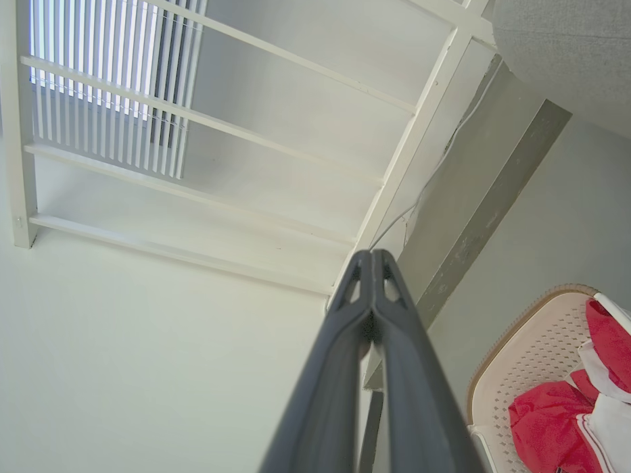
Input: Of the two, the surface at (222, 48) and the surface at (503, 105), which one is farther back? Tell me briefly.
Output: the surface at (222, 48)
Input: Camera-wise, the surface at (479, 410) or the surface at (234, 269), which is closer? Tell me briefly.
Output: That's the surface at (479, 410).
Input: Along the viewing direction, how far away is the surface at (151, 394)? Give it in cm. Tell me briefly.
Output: It's about 91 cm away.
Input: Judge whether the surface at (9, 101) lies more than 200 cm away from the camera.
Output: no
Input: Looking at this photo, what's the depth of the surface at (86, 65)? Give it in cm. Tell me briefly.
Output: I'd estimate 78 cm.
